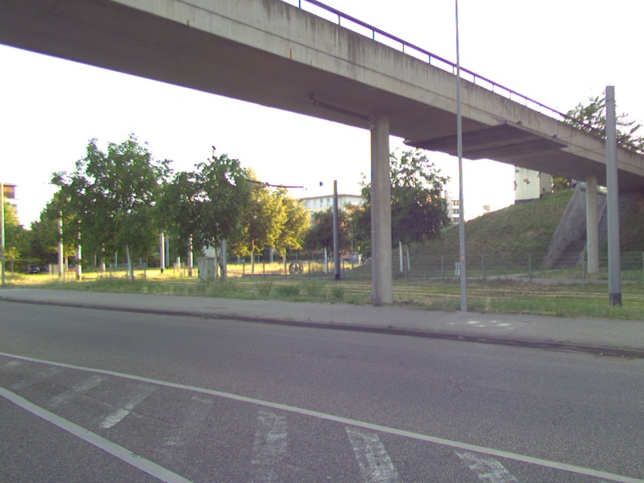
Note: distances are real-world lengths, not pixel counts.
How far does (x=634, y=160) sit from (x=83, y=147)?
30.5m

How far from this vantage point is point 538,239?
3858cm

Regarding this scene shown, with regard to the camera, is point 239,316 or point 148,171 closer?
point 239,316

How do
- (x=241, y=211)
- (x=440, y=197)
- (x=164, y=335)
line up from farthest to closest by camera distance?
(x=440, y=197) > (x=241, y=211) > (x=164, y=335)

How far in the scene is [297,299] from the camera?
726 inches

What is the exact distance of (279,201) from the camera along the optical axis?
56203mm

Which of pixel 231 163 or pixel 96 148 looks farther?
pixel 96 148

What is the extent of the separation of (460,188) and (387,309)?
391 cm

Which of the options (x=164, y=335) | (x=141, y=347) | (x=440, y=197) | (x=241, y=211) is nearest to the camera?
(x=141, y=347)

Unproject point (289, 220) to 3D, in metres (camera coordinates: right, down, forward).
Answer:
(-3.27, -2.18, 59.65)

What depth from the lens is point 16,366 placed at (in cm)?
846

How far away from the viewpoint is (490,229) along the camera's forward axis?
4302 centimetres

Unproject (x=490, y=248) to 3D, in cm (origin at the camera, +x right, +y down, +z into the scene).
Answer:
(1270, 49, 4005)

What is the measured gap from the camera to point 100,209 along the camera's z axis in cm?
2927

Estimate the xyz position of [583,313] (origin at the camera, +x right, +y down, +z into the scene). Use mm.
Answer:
(6191, 1659, 12290)

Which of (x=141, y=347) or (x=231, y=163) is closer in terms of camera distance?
(x=141, y=347)

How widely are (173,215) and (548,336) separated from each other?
57.2 ft

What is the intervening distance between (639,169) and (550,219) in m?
9.59

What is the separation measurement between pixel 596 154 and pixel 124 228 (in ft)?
77.2

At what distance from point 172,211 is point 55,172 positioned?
8.51m

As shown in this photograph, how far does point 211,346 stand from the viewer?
10.1 m

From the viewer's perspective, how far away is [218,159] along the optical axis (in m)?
24.7

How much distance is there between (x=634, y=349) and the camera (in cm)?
819
